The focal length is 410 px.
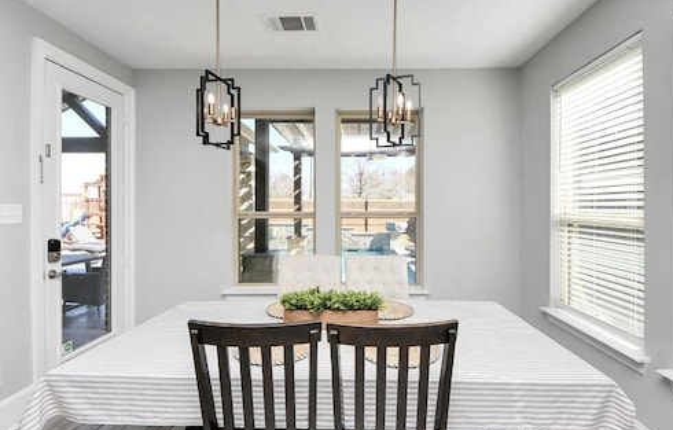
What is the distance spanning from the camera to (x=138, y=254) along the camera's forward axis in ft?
12.6

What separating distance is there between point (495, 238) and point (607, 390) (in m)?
2.34

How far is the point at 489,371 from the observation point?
153 centimetres

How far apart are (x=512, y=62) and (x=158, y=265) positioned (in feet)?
12.0

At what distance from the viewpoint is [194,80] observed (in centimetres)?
383

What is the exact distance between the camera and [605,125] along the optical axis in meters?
2.50

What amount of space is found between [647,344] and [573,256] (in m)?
0.90

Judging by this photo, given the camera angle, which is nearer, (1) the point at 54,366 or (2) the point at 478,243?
(1) the point at 54,366

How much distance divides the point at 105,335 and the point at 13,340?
0.97m

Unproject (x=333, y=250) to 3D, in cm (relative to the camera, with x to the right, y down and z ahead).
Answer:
(-3, 33, 383)

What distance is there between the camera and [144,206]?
12.6 feet

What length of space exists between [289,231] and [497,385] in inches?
109

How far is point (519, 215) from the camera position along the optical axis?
3.67 m

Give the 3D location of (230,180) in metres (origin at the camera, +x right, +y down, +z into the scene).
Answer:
(-0.98, -0.32, 3.87)

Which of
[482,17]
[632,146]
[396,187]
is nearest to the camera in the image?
[632,146]

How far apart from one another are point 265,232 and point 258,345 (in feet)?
8.94

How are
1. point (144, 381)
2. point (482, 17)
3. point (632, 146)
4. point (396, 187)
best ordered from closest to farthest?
point (144, 381) < point (632, 146) < point (482, 17) < point (396, 187)

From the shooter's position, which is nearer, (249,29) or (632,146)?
(632,146)

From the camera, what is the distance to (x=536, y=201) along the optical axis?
3.37 metres

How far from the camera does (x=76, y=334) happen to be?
317 cm

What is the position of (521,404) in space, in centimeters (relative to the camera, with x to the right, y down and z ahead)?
(67, 69, 148)

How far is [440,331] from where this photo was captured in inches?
51.2

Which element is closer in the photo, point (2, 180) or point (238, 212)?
point (2, 180)
